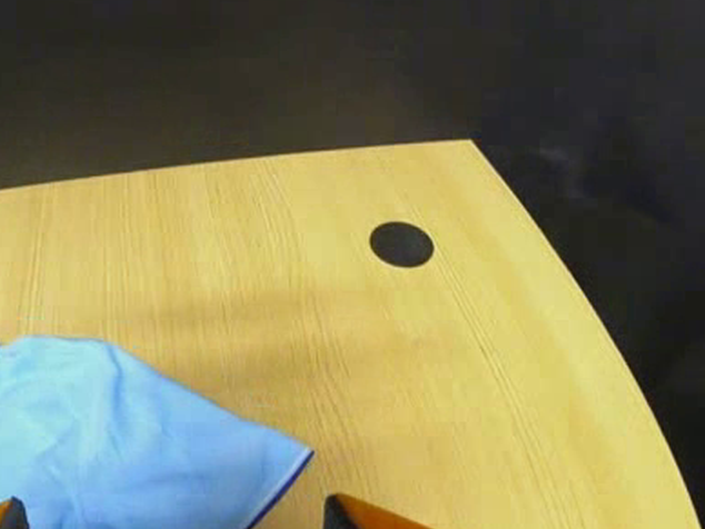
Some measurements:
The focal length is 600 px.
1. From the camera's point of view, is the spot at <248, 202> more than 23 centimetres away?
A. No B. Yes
B
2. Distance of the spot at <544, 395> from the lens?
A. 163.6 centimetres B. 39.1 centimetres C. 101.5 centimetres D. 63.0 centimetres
B
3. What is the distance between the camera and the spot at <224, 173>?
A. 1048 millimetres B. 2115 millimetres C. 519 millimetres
C
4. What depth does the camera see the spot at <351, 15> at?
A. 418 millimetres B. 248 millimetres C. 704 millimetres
A
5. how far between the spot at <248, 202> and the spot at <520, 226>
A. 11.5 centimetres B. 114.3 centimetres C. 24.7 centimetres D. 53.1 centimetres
C
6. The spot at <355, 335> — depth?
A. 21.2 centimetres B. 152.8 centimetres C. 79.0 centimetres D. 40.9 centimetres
D
